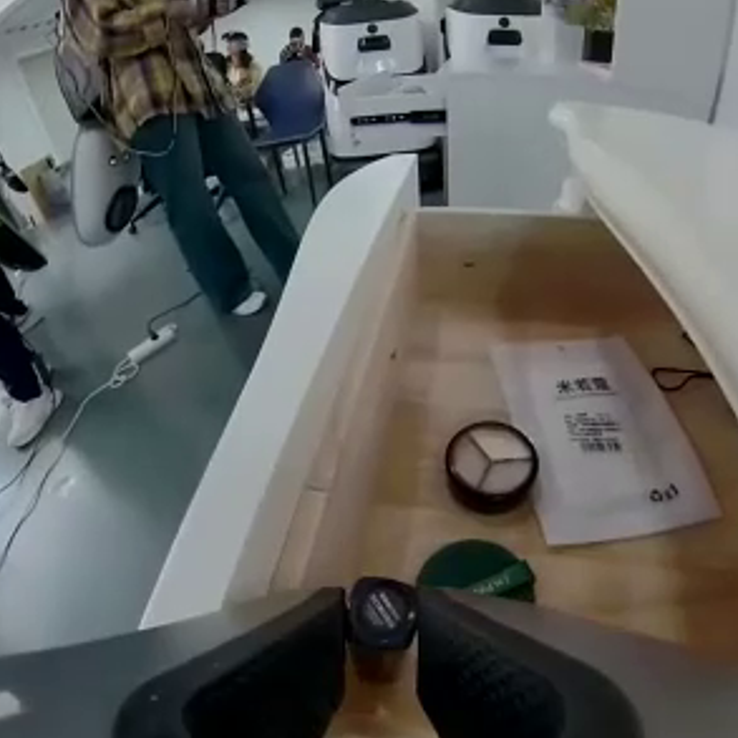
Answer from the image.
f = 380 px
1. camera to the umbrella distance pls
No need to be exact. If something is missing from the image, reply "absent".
absent
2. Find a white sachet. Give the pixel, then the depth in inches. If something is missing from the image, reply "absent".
(598,437), 8 inches
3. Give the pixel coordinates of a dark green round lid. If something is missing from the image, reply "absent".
(477,567)
